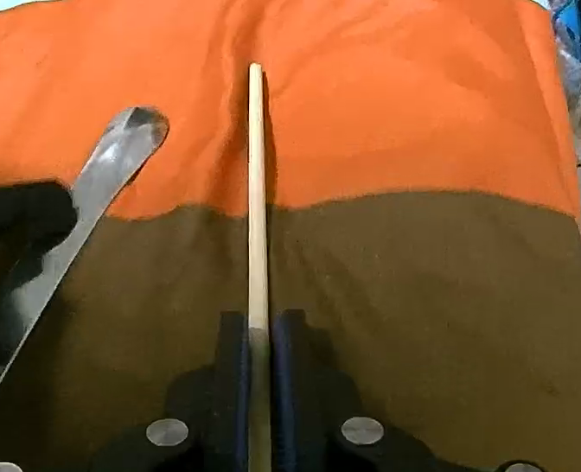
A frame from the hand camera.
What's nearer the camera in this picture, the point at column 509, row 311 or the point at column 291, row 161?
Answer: The point at column 509, row 311
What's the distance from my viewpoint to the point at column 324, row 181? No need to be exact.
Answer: 16 centimeters
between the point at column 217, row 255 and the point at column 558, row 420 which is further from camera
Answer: The point at column 217, row 255
